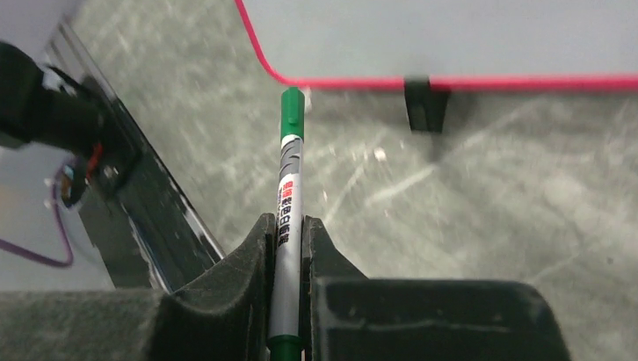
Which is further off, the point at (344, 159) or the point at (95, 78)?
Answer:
point at (95, 78)
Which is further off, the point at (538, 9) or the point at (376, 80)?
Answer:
point at (376, 80)
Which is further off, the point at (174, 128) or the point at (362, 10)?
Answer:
point at (174, 128)
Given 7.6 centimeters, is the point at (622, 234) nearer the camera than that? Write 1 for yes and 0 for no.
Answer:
0
